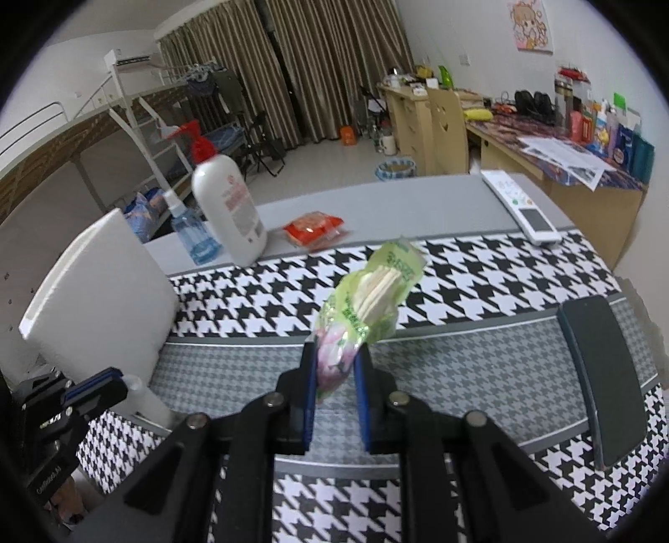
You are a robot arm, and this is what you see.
Relative to the camera, is the green tissue packet near x=368, y=293 nearer than the houndstooth tablecloth near x=481, y=272? True or false?
true
Seen from the camera, which is farther off, the point at x=476, y=302 or the red snack packet near x=314, y=226?
the red snack packet near x=314, y=226
Say how far the houndstooth tablecloth near x=481, y=272 is from the point at x=387, y=73.
about 355.4 cm
quick check: the point at x=340, y=181 or the pump bottle near x=228, y=205 closer to cam?
the pump bottle near x=228, y=205
Which is nearer to us in this shot, the point at x=387, y=73 or the point at x=350, y=341?
the point at x=350, y=341
From this vantage point, how far off is the point at x=351, y=253?
about 29.1 cm
I'd like to know the distance between the point at x=340, y=181 and the pump bottle near x=228, y=205.
about 203.5 cm
